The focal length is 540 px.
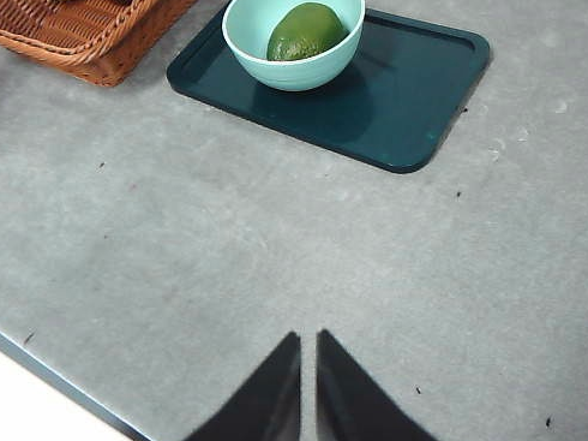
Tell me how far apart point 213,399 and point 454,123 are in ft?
0.929

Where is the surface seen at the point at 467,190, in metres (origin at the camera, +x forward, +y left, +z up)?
(0.405, -0.131, 0.023)

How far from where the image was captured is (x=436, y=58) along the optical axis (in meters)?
0.479

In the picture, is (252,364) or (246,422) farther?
(252,364)

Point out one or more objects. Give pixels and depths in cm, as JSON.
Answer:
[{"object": "dark green avocado", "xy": [305, 31], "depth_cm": 44.5}, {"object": "teal bowl", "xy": [294, 66], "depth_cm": 42.6}, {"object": "dark tray", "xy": [417, 90], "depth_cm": 46.2}]

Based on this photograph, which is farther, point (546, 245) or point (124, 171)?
point (124, 171)

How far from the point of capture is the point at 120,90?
20.74 inches

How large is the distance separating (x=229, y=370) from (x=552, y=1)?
437 mm

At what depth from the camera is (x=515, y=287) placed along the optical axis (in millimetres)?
358

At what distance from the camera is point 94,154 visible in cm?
48.6

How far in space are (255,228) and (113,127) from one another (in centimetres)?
18.4

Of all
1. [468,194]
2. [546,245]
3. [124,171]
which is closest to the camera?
[546,245]

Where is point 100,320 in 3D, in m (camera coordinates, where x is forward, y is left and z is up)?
(0.395, 0.140, -0.072)

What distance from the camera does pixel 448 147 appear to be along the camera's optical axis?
0.430 m

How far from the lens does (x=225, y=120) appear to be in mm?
485

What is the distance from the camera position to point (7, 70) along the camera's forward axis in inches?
22.44

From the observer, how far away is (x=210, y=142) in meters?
0.473

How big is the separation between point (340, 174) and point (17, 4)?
0.398 metres
